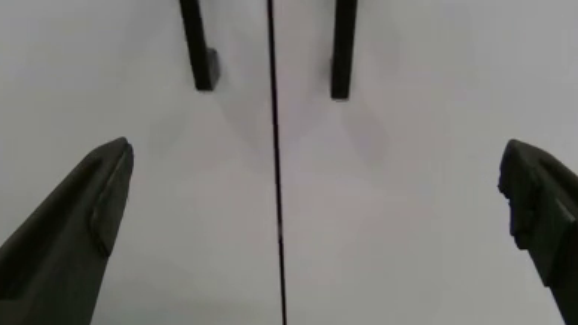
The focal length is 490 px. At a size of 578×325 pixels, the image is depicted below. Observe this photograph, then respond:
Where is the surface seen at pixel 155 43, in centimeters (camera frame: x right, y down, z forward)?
(-8.1, -7.1, 29.1)

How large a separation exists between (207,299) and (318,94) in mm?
256

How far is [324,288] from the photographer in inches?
16.83

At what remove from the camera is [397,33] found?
0.263 meters

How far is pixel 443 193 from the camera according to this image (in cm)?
34.0

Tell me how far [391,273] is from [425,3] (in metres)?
0.234

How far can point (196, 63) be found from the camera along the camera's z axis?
0.269 m

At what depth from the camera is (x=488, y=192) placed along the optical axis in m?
0.335

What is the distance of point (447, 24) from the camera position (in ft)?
0.846

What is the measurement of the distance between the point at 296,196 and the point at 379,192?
0.060 meters

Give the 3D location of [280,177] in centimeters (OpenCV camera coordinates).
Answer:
(-0.7, 1.1, 34.5)

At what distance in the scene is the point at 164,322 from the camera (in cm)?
49.8

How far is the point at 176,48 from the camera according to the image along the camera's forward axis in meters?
0.291

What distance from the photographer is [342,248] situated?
1.280 feet

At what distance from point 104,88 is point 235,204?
0.407 feet

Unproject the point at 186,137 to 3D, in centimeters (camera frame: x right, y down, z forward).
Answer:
(-7.0, -1.7, 33.2)

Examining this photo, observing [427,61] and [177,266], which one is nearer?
[427,61]

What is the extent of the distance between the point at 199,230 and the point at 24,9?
20.1cm

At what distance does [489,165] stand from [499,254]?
96mm

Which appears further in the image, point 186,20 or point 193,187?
point 193,187

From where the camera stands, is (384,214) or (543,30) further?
(384,214)
